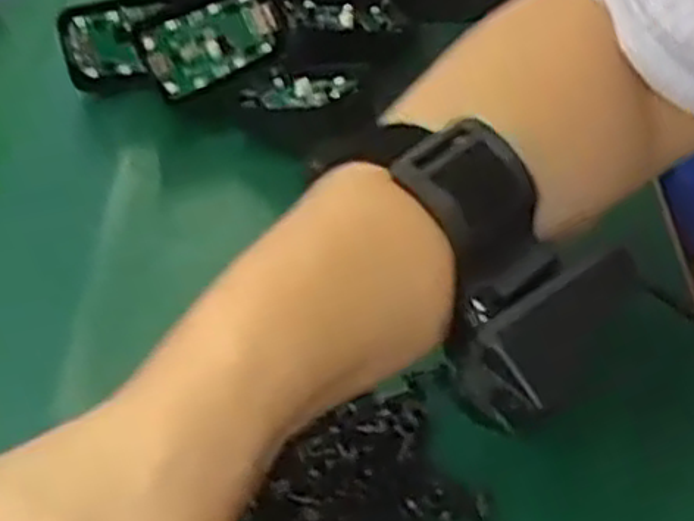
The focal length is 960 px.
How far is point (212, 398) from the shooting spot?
22.2cm

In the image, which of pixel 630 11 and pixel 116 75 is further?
pixel 116 75

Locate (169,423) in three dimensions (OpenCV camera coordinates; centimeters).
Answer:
(-3.9, 3.6, 21.6)

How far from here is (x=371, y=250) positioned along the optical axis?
0.258 metres

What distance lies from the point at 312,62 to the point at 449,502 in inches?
9.51

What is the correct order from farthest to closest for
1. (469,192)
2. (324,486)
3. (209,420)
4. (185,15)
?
(185,15), (324,486), (469,192), (209,420)

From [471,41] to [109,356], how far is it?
246 mm

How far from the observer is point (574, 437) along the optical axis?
325 millimetres

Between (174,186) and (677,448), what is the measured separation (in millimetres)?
266

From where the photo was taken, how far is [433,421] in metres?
0.339

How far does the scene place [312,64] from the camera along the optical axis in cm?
47.2

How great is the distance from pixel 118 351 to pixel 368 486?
198mm

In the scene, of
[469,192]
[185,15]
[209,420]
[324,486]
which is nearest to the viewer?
[209,420]

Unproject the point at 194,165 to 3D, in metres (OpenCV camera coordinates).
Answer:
(-0.072, -0.045, 0.471)

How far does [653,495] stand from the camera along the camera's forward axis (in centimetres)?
31.6

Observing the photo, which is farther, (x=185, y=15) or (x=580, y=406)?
(x=185, y=15)

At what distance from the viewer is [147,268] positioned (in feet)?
1.568

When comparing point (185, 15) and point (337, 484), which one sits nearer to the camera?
point (337, 484)

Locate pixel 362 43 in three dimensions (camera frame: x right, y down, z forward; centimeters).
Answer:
(0.8, -10.5, 47.9)

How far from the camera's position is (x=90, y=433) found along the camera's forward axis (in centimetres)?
21.9

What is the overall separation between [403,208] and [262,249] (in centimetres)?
4.0

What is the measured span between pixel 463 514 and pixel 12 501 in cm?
15.5

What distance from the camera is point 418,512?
311mm
